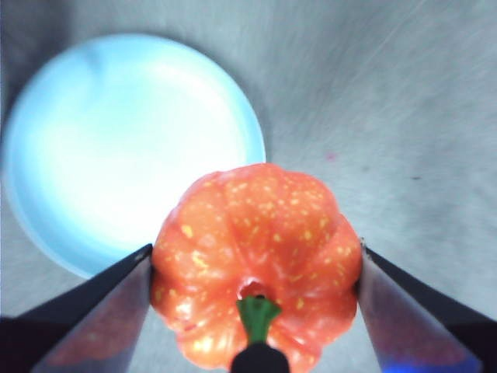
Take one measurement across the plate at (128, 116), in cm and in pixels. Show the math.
True size ≈ 19.6 cm
Opposite edges: (14, 215), (218, 66)
Size in the image = sqrt((218 - 14)^2 + (215 - 66)^2) = 253 px
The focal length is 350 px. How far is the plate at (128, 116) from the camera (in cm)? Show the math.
Depth = focal length * true size / size in the image = 350 * 19.6 / 253 = 27.1 cm
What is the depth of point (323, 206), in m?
0.112
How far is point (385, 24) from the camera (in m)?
0.329
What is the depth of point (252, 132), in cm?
30.1
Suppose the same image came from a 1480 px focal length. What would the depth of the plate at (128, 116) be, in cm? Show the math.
Depth = focal length * true size / size in the image = 1480 * 19.6 / 253 = 114.7 cm
